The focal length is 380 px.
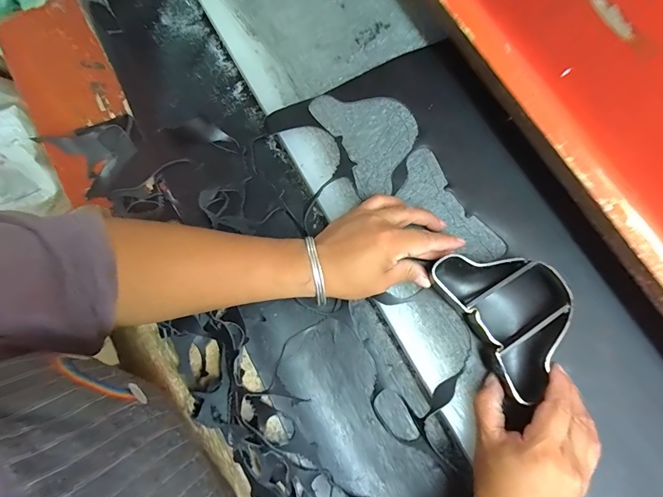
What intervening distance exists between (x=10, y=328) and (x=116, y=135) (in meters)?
0.259

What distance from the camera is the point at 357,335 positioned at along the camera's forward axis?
1.339 feet

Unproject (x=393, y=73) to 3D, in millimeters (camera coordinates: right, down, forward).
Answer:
(69, -197, 423)

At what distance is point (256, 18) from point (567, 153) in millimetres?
364

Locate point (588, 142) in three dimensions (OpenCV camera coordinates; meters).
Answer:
(0.226, -0.093, 0.332)

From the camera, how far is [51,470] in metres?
0.165

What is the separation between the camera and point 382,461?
15.12 inches

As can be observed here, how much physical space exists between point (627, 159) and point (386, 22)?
285mm

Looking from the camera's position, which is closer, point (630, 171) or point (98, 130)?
point (630, 171)

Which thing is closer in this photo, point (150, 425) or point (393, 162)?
point (150, 425)

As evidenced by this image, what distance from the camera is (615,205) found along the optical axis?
1.043 ft

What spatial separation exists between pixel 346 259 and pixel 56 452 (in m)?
0.220

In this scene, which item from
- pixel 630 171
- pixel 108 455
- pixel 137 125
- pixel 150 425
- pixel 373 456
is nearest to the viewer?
pixel 108 455

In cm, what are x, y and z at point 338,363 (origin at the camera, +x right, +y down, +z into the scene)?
(0.7, 11.8, 40.2)

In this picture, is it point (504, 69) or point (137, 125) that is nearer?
point (504, 69)

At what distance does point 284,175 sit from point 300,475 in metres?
0.306

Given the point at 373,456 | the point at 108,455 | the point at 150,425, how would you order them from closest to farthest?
the point at 108,455 → the point at 150,425 → the point at 373,456

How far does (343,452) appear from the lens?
38.1cm

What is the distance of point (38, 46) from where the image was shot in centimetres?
44.5

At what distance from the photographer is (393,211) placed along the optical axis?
362mm

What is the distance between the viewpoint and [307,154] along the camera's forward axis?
406 millimetres

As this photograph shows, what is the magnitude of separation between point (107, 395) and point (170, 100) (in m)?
0.349

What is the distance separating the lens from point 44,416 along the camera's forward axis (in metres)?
0.185
